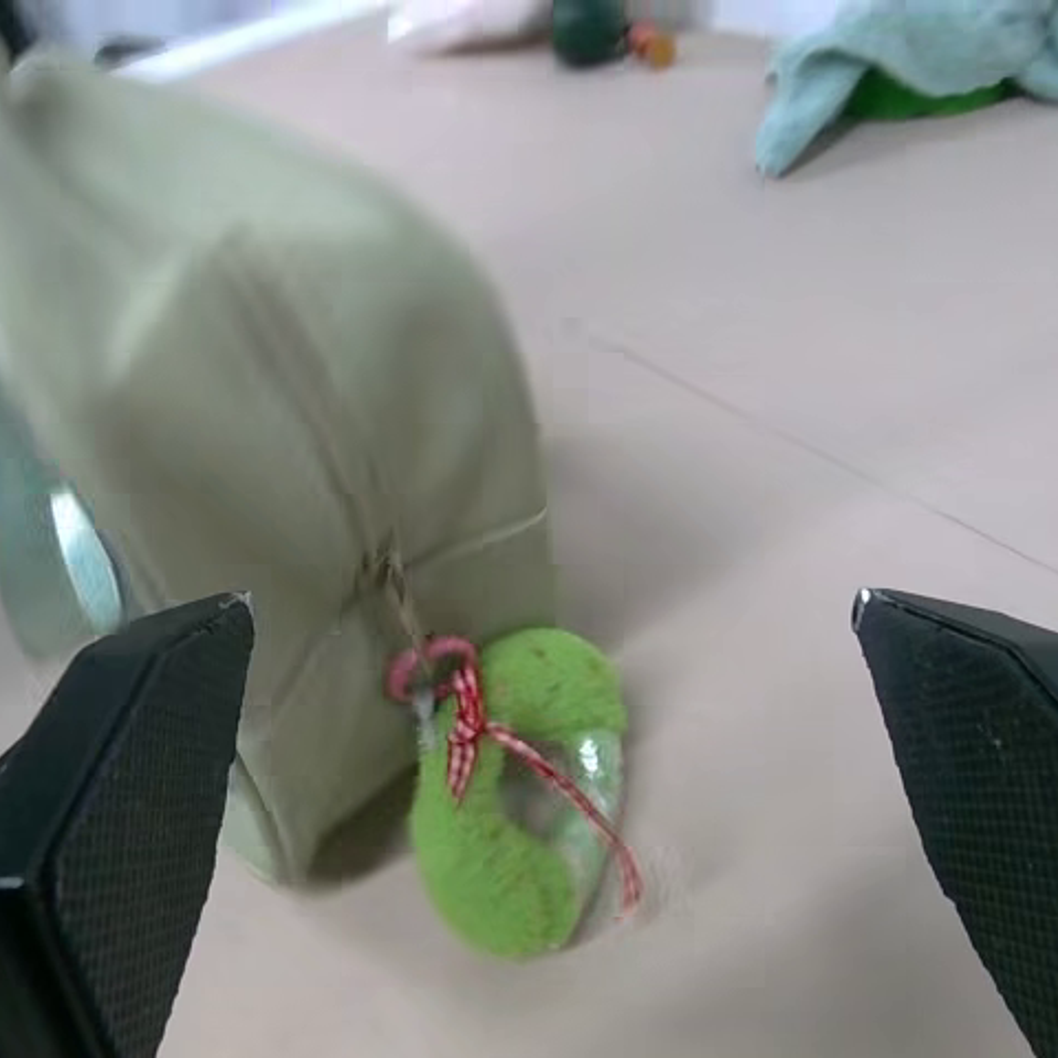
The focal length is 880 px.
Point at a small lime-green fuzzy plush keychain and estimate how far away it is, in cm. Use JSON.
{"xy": [514, 891], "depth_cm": 17.9}
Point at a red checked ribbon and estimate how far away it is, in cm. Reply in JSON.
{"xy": [470, 726], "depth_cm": 18.7}
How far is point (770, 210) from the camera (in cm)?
43.7
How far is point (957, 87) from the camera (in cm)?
48.5
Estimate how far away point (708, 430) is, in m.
0.32
